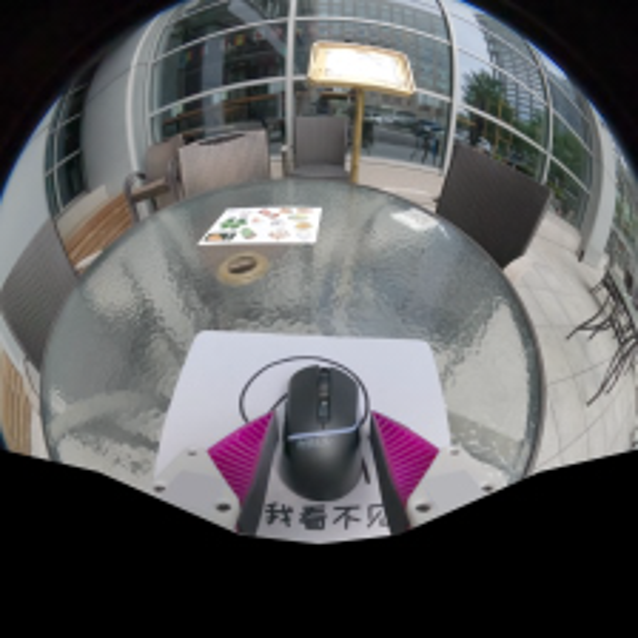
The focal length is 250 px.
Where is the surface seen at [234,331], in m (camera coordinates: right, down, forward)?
(-0.095, 0.015, 0.270)

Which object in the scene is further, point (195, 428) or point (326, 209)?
point (326, 209)

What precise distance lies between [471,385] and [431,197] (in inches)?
43.55

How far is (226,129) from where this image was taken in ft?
6.796

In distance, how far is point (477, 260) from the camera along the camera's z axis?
15.09 inches

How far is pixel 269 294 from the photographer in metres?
0.312

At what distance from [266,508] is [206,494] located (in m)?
0.117

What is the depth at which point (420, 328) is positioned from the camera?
27.7 cm

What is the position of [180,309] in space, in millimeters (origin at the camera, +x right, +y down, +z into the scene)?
(-184, -12, 294)

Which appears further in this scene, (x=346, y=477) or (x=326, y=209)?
(x=326, y=209)

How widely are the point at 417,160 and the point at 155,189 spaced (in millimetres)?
2879

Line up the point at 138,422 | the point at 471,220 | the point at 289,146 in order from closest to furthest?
the point at 138,422 < the point at 471,220 < the point at 289,146

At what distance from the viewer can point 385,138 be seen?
85.34 inches

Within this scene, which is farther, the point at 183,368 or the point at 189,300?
the point at 189,300

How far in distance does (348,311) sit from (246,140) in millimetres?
1255

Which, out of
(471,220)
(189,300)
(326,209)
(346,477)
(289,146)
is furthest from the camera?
(289,146)

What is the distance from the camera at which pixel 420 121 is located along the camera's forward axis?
192.8 cm

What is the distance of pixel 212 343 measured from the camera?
25.7cm

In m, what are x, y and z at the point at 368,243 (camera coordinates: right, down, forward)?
(0.083, -0.125, 0.400)

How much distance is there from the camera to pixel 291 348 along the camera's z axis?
0.255 meters

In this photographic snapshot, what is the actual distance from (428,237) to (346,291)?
0.238 meters

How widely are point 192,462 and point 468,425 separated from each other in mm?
233

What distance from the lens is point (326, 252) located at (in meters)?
0.378
